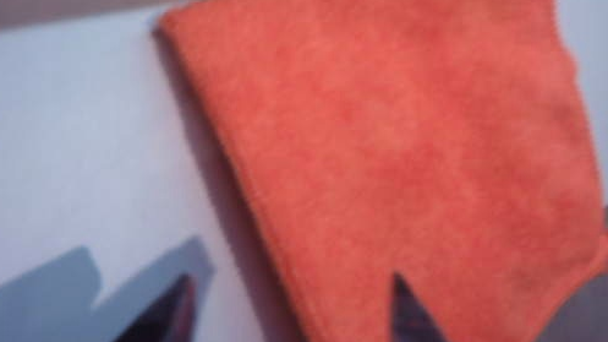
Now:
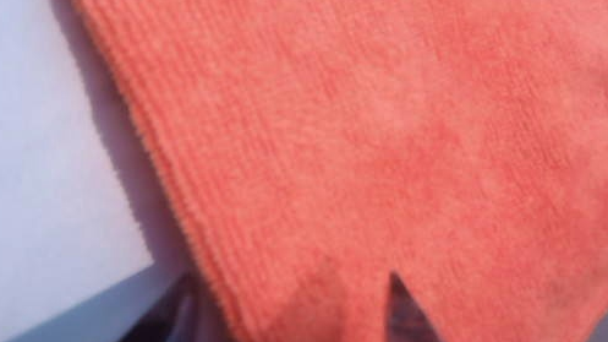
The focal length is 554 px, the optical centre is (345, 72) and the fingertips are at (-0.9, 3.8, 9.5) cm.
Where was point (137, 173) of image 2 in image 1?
[215, 172]
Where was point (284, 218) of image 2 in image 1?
[317, 207]
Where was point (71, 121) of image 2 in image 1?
[168, 134]
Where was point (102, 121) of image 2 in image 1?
[190, 136]
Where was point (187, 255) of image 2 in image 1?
[252, 227]
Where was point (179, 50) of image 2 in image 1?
[247, 89]
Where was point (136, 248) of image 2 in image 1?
[211, 222]
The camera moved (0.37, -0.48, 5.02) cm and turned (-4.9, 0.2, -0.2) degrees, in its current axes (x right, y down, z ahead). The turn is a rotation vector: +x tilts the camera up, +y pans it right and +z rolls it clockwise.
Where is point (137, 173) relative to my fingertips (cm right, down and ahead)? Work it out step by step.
In image 1: (215, 172)
Lens distortion: small
With the camera's turn undone = (215, 172) rotated by (4.9, -0.2, 0.2) degrees = (214, 123)
Disparity in x = 214 − 137 = 77 px
Pixels from centre = 214 − 345 = -131 px
Depth = (focal length × move right − pixels from centre × move ahead) / disparity = (554 × 0.37 − (-131) × 5.02) / 77 = (204.98 − (-657.62)) / 77 = 862.6 / 77 = 11.2 cm
Right of the camera = (x − centre x) × depth / focal length = (137 − 345) × 11.2 / 554 = -4.2 cm
Down from the camera = (y − centre y) × depth / focal length = (173 − 72) × 11.2 / 554 = 2.0 cm
From the fingertips = (right, down, depth) − fingertips = (-4.2, 2.0, 11.2) − (-0.9, 3.8, 9.5) = (-3.3, -1.8, 1.7) cm
Between the fingers? no
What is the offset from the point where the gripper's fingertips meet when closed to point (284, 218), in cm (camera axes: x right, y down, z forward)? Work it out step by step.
In image 1: (317, 207)
Lens distortion: small
With the camera's turn undone = (317, 207) rotated by (4.9, -0.2, 0.2) degrees = (315, 158)
Disparity in y = 158 − 218 = -60 px
Pixels from centre = 158 − 72 = 86 px
Depth = (focal length × move down − pixels from centre × move ahead) / disparity = (554 × (-0.48) − 86 × 5.02) / (-60) = (-265.92 − 431.72) / (-60) = -697.64 / (-60) = 11.6 cm
Right of the camera = (x − centre x) × depth / focal length = (284 − 345) × 11.6 / 554 = -1.3 cm
Down from the camera = (y − centre y) × depth / focal length = (218 − 72) × 11.6 / 554 = 3.1 cm
From the fingertips = (right, down, depth) − fingertips = (-1.3, 3.1, 11.6) − (-0.9, 3.8, 9.5) = (-0.4, -0.7, 2.1) cm
Between the fingers? no
